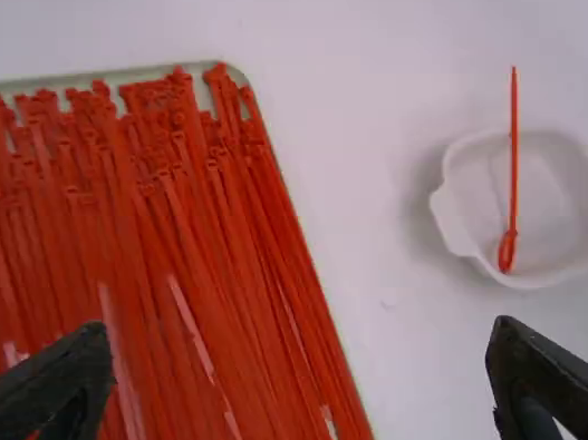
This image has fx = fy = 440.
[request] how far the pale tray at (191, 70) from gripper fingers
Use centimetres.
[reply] about 32.2 centimetres
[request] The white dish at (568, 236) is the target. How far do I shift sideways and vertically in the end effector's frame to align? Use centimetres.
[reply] 26.9 centimetres to the right / 16.4 centimetres down
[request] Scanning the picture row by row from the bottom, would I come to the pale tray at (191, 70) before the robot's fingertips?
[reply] no
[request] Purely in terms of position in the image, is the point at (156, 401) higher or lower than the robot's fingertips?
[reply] lower
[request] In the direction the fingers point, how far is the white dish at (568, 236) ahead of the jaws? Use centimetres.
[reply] about 29.5 centimetres
